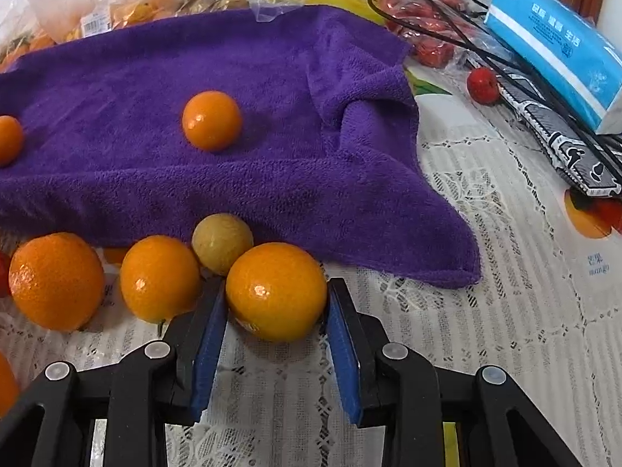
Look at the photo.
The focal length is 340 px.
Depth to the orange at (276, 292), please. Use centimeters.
Maybe 10.1 centimeters.

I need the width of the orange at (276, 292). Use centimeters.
About 3.3 centimeters, judging by the image.

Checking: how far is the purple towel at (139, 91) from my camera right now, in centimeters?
Somewhere near 23.7 centimeters.

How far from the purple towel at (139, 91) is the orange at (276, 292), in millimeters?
Roughly 207 millimeters in a straight line.

